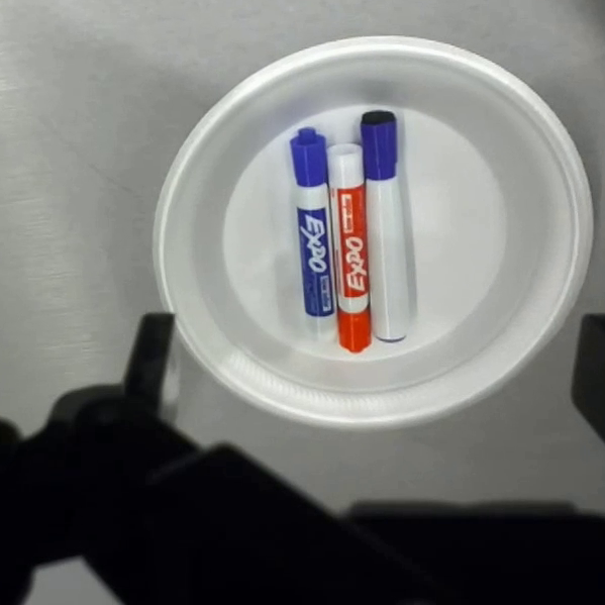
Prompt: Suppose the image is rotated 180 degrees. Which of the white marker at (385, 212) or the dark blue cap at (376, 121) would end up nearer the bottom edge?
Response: the dark blue cap

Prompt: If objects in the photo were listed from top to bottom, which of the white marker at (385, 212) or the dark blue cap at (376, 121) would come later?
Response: the white marker

